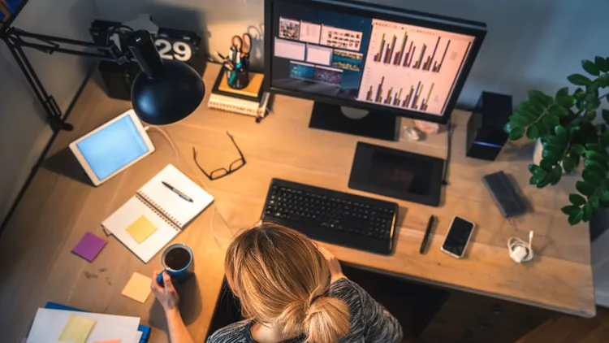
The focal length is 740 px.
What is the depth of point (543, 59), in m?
2.427
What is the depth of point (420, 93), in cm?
235.0
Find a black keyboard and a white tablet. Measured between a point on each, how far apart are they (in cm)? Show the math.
Black keyboard: pixel (333, 216), depth ~ 231.8 cm
White tablet: pixel (112, 147), depth ~ 237.0 cm
Offset across the image ~ 73.5 cm
Depth offset = 237.0 - 231.8 = 5.2 cm
Straight-line distance = sqrt(offset across the image**2 + depth offset**2) = sqrt(73.5**2 + 5.2**2) = 73.7 cm
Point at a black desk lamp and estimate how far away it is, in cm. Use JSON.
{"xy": [162, 84], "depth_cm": 194.2}
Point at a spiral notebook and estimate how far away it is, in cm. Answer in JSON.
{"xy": [157, 213], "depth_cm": 230.3}
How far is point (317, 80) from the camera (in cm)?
236.8
